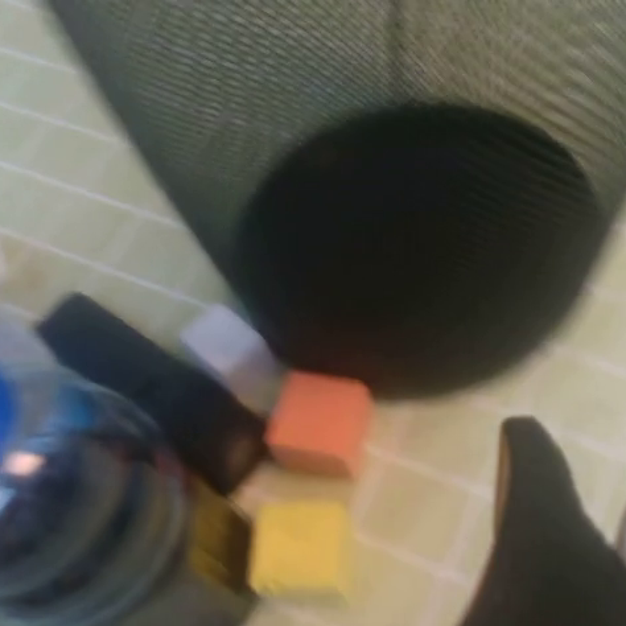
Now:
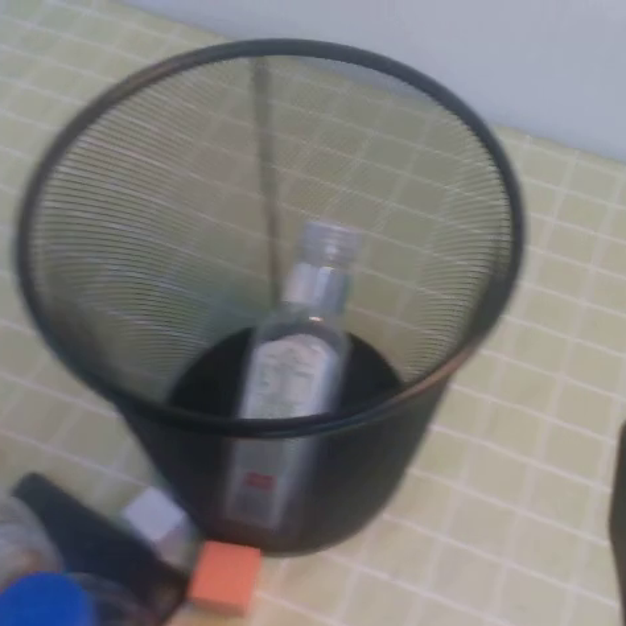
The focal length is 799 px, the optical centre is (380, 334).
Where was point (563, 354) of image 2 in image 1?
out of view
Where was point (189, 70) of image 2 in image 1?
out of view
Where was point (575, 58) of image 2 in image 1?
out of view
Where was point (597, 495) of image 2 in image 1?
out of view
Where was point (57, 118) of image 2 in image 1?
out of view
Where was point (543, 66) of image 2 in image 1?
out of view
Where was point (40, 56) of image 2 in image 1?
out of view
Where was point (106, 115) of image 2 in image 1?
out of view
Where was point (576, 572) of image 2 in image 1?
out of view
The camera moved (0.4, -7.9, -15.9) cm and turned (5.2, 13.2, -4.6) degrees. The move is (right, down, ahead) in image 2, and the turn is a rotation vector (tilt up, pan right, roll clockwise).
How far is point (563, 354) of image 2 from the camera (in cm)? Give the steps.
Same point in image 1: out of view, so can't triangulate
Estimated depth ≈ 64.9 cm
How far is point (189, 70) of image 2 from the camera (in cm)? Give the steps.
Same point in image 1: out of view, so can't triangulate
Estimated depth ≈ 45.4 cm
